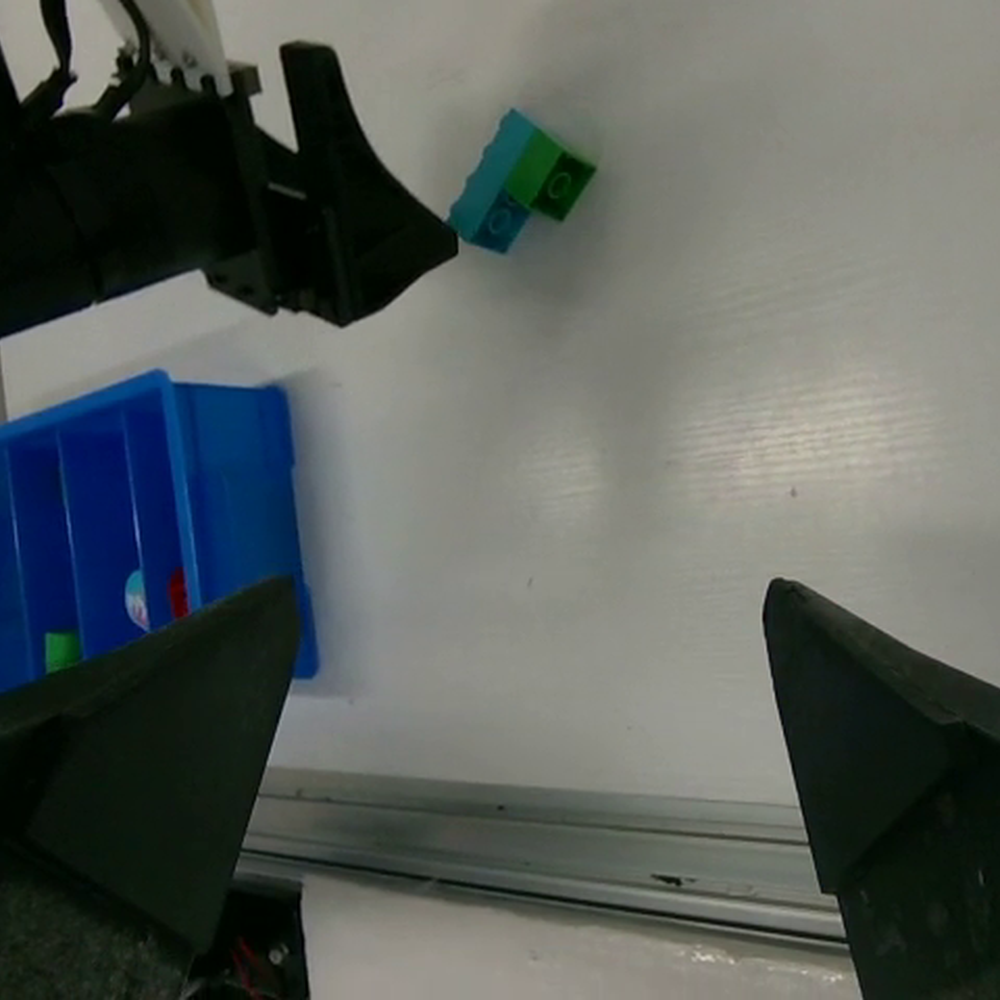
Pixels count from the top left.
(1) Set the gripper width for the green brick at pixel (548, 178): how wide is it, in millimetres? Answer in JSON.
Solution: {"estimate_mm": 35}
(2) Give me the depth of the green brick at pixel (548, 178). Measure in millimetres. Answer in JSON.
Solution: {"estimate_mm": 385}
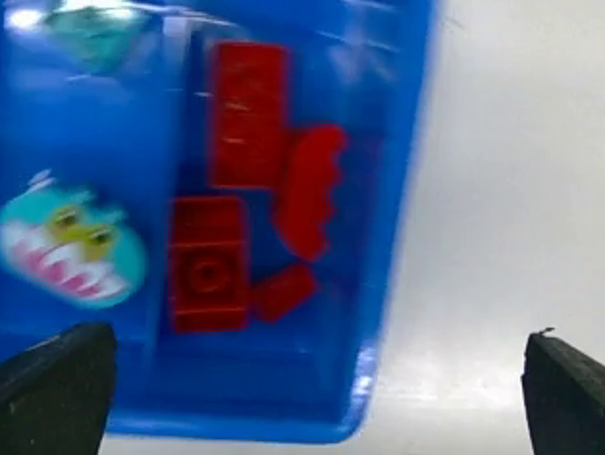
(3) Set the gripper width for the teal lego at pixel (72, 245): how wide is it, in millimetres? Answer in JSON.
Solution: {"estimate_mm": 42}
(4) Give me the depth of the teal lego at pixel (72, 245). Measure in millimetres. Answer in JSON.
Solution: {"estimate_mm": 319}
